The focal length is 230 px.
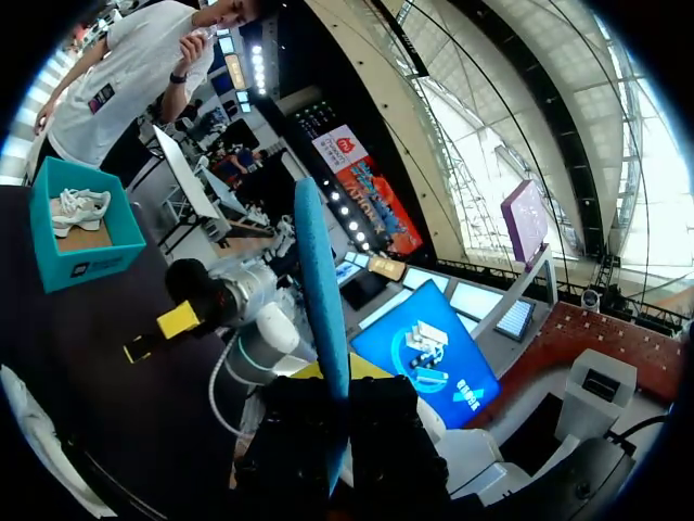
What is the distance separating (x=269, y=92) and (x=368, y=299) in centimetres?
664.0

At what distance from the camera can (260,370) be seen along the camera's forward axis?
0.418 m

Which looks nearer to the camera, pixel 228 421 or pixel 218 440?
pixel 218 440

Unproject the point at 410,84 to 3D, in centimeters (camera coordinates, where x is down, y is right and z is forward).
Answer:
(-464.3, 167.5, 431.9)

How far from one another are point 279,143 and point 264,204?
1.873m

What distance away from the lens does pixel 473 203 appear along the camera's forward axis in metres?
4.875

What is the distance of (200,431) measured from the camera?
0.413 m

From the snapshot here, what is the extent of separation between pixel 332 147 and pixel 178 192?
4486 mm

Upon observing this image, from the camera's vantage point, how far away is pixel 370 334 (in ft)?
4.337

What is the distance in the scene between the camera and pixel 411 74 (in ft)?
13.675

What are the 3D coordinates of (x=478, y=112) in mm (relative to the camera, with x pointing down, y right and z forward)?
(-3440, 2998, 3621)

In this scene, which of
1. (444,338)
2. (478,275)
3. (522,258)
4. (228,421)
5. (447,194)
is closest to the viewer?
(228,421)

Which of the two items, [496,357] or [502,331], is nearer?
[496,357]

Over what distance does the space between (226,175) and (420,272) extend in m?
5.248

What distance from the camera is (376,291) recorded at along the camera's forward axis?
5939 millimetres

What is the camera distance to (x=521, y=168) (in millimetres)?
3484

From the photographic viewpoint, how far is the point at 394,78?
4281 millimetres
